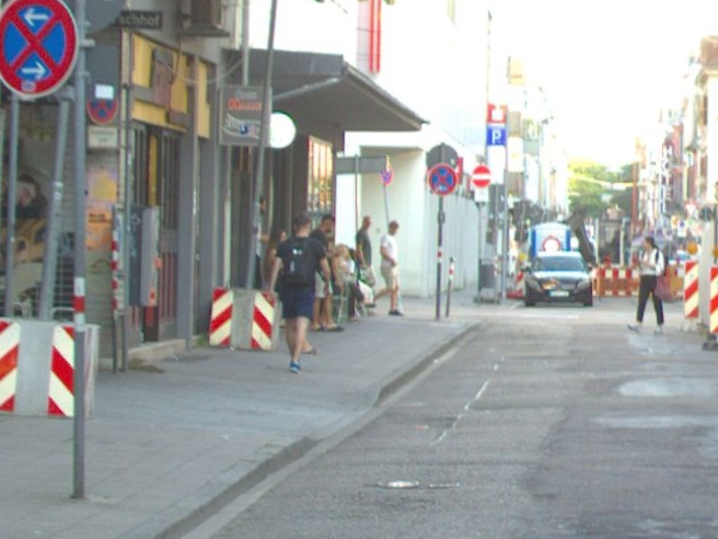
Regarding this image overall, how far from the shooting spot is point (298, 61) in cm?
4946

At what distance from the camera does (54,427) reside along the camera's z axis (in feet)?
92.8

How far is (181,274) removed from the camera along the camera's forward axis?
1553 inches

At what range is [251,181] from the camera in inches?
1919

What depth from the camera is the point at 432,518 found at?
847 inches

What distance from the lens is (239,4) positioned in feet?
144

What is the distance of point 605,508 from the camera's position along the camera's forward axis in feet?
72.8

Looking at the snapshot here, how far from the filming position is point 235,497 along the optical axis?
2267 cm

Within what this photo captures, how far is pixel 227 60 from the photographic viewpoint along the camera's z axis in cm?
4597
